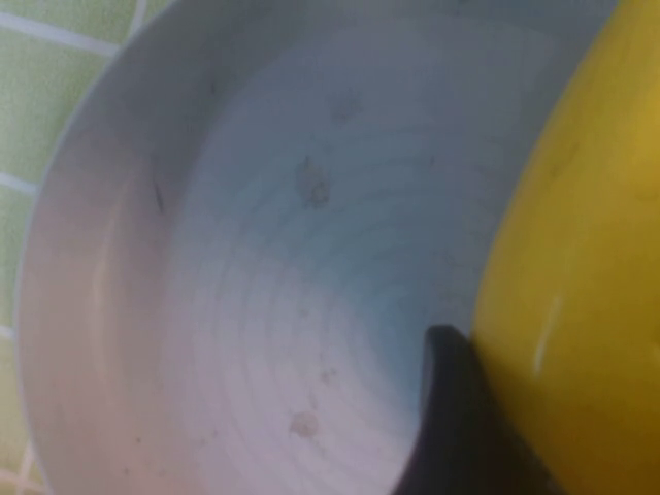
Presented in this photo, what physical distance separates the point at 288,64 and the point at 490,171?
2.35 inches

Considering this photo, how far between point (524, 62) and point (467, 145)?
24 millimetres

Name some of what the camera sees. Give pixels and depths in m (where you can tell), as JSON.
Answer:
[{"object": "banana", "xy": [579, 258]}, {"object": "plate", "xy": [258, 258], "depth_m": 0.171}]

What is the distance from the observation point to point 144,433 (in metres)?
0.174

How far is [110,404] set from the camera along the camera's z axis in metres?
0.172

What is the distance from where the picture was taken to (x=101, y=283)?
170mm

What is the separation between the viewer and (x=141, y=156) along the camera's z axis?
0.168 m

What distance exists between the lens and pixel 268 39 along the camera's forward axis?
165 millimetres

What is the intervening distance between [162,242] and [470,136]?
0.088 meters

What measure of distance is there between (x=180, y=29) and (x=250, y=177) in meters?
0.042

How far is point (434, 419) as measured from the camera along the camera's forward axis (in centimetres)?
8.3

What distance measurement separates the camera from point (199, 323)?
0.175m

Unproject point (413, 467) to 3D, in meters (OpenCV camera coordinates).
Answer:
(0.010, 0.023, 0.071)

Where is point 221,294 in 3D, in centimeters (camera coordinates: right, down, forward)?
(-3.0, 0.9, 17.3)

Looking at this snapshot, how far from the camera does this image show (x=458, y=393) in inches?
3.54
